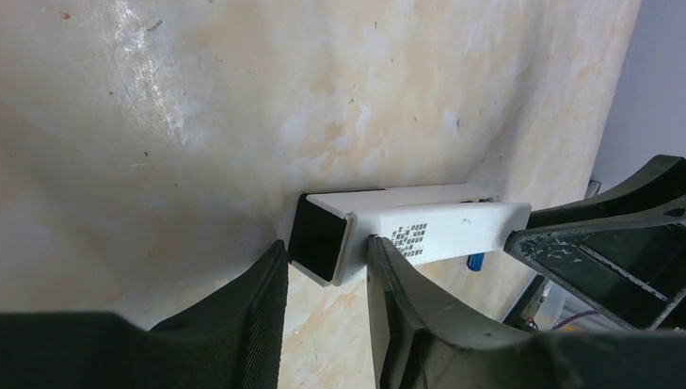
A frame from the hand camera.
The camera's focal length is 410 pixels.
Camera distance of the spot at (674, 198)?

The spot at (674, 198) sits about 23.9 cm away.

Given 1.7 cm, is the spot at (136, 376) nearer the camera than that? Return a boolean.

false

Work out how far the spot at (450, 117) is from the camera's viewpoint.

Estimated at 21.5 cm.

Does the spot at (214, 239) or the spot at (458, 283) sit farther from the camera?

The spot at (458, 283) is further away.

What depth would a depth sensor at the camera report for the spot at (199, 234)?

It's 12.4 cm away.

